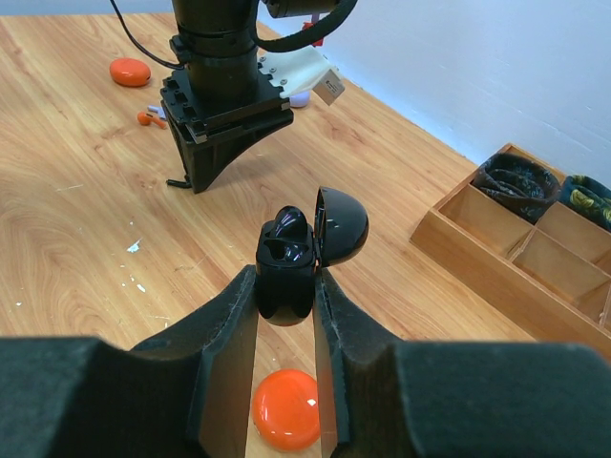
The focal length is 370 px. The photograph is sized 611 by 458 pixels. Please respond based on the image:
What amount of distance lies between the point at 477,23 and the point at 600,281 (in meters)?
0.378

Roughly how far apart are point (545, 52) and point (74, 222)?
1.908ft

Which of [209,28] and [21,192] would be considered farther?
[21,192]

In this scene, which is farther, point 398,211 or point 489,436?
point 398,211

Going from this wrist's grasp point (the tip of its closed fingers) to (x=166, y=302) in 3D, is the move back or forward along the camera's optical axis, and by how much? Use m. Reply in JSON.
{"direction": "forward", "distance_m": 0.134}

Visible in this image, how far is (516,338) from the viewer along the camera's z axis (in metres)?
0.343

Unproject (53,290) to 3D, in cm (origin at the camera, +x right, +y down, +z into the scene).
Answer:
(-18.1, 4.7, 26.7)

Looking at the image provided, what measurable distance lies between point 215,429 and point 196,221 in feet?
0.957

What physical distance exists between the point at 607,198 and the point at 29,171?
657 millimetres

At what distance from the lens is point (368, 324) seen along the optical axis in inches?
3.50

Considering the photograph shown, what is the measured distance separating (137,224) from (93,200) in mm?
50

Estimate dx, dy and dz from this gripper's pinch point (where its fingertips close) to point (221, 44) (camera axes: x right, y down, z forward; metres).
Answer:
(-0.051, -0.147, 0.108)

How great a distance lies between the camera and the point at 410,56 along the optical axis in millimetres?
604

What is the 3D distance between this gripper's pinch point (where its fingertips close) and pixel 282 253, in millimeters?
23

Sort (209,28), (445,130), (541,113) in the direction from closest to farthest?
(209,28) < (541,113) < (445,130)

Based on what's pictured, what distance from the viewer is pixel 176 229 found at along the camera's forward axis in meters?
0.335

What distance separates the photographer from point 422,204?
0.454 meters

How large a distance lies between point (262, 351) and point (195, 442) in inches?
8.51

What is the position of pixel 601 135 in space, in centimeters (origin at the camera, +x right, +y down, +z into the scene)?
(38.3, -11.7, 47.0)

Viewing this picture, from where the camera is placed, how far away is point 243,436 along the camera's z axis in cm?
10.5

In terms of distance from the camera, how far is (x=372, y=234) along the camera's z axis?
1.297 ft

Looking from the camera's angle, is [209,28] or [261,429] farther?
[209,28]

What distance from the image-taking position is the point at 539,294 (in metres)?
0.327

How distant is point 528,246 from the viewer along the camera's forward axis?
0.400 meters

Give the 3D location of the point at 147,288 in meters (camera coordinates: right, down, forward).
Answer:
(-0.120, 0.048, 0.287)

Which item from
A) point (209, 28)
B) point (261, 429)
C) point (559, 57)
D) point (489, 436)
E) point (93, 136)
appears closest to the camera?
point (489, 436)

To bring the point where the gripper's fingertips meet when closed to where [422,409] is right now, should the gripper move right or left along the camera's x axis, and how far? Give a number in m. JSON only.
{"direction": "right", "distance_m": 0.016}
